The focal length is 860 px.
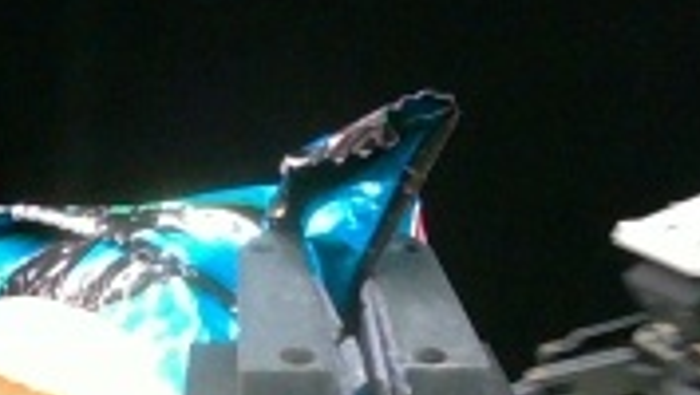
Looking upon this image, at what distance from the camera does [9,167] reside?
1.53 m

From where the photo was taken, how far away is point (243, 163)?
4.740ft

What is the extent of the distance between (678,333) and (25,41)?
1.34 metres

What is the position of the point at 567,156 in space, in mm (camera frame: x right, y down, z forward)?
(303, -57, 1273)

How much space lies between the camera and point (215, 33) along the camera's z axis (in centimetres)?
140.0

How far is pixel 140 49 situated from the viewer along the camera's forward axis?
145.3 cm

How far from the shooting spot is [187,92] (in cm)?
144.5

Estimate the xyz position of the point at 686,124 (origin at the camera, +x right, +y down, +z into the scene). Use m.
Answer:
(0.443, -0.096, 1.215)

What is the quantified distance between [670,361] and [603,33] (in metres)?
0.89

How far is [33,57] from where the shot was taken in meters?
1.50

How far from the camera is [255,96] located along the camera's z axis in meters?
1.40

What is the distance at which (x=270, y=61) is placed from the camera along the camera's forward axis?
1.38 metres

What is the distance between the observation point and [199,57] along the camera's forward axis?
1.42 metres

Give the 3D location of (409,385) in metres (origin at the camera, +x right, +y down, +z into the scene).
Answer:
(0.005, 0.018, 0.082)

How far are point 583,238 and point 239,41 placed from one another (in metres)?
0.61

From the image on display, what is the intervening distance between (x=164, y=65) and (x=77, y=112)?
21.4 centimetres

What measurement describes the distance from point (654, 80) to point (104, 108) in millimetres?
891
